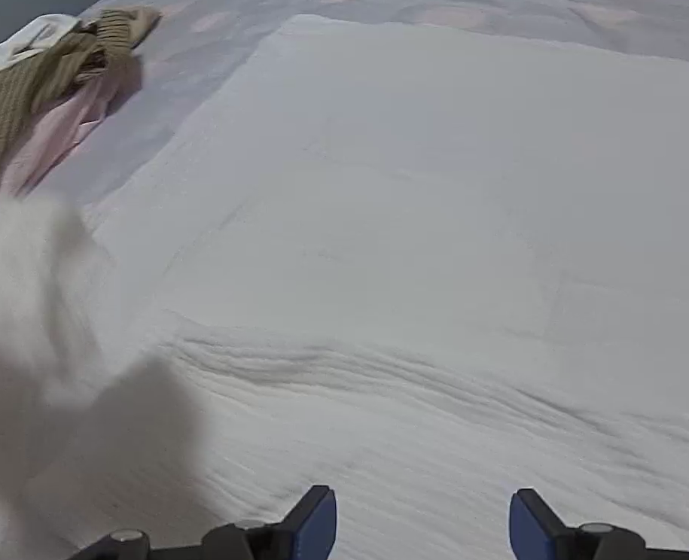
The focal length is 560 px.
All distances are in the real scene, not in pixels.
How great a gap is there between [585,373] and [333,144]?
0.253 metres

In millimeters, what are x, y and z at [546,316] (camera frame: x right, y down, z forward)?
(103, 17, 276)

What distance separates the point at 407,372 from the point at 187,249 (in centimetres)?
18.2

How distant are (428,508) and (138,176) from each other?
1.203 feet

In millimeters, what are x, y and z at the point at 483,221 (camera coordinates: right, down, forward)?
(82, -36, 331)

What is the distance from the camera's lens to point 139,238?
39.3 cm

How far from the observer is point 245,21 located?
0.672 m

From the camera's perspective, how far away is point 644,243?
29.7 cm

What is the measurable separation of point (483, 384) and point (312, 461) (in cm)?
8.8

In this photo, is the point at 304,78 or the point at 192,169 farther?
the point at 304,78

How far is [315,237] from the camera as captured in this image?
349mm

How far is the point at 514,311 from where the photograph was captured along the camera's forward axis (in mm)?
282

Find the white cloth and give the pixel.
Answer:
(21, 281)

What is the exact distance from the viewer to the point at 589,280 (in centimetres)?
28.6

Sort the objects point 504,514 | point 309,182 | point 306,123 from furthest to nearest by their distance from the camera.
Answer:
point 306,123 → point 309,182 → point 504,514

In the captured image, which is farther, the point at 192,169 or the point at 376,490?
the point at 192,169

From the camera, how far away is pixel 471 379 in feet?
0.852

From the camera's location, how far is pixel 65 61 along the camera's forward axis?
0.527m
